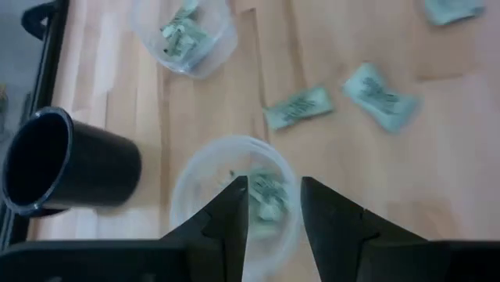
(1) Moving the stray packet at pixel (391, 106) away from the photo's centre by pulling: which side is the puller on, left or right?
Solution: right
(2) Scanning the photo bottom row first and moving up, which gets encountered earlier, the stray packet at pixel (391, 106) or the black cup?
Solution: the black cup
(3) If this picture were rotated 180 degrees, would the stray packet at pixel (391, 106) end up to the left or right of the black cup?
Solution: left
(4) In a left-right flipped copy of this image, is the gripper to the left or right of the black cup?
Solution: left
